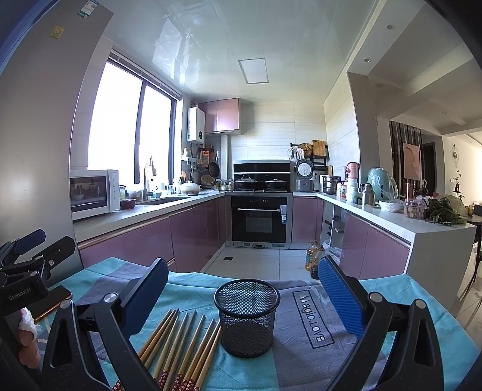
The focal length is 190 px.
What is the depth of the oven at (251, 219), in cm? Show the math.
Real size ≈ 86.0 cm
Edges: (228, 218), (291, 221)
Apparent size = √((291 - 228)² + (221 - 218)²) = 63 px
Distance from the camera = focal length × real size / apparent size = 190 × 86.0 / 63 = 259.4 cm
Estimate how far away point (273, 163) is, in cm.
269.0
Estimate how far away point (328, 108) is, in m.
2.276
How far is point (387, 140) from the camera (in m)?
2.311
